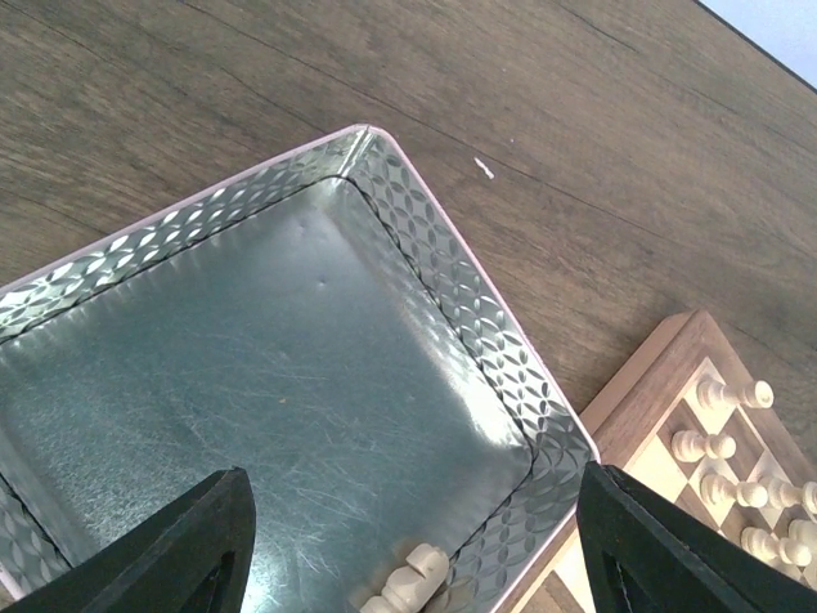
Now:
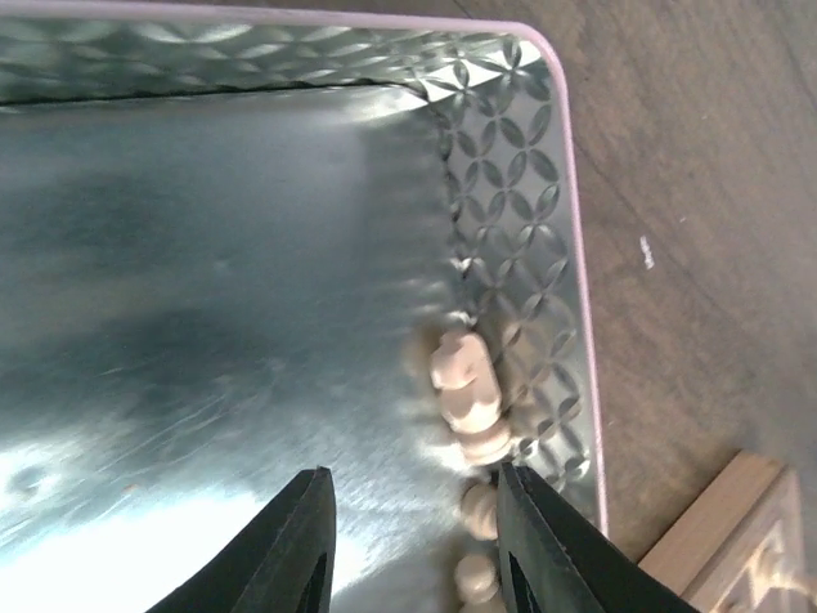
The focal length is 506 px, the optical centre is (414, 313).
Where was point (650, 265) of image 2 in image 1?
[491, 176]
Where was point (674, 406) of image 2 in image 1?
[565, 281]
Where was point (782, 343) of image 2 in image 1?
[676, 223]
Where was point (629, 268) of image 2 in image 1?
[470, 180]
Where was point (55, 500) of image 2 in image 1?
[63, 349]
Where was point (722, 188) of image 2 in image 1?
[545, 114]
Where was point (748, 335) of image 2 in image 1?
[628, 219]
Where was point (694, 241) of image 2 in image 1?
[531, 154]
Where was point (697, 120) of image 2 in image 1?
[498, 73]
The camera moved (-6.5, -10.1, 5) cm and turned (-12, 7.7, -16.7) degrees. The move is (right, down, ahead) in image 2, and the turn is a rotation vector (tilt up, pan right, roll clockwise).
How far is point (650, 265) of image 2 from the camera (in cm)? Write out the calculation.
Same point in image 1: (491, 176)
Lens distortion: small
Corrected for the turn = (491, 176) rotated by (12, -7.7, 16.7) degrees = (481, 79)
Parallax in y = 79 - 265 = -186 px
Pixels from centre = 79 - 313 = -234 px
Depth = (focal length · move down - pixels from centre · move ahead) / parallax = (506 · (-10.1) - (-234) · 5) / (-186) = (-5110.6 - (-1170)) / (-186) = -3940.6 / (-186) = 21.2 cm
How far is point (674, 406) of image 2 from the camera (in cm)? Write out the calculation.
Same point in image 1: (565, 281)
Lens distortion: small
Corrected for the turn = (565, 281) rotated by (12, -7.7, 16.7) degrees = (515, 211)
Parallax in y = 211 - 406 = -195 px
Pixels from centre = 211 - 313 = -102 px
Depth = (focal length · move down - pixels from centre · move ahead) / parallax = (506 · (-10.1) - (-102) · 5) / (-195) = (-5110.6 - (-510)) / (-195) = -4600.6 / (-195) = 23.6 cm
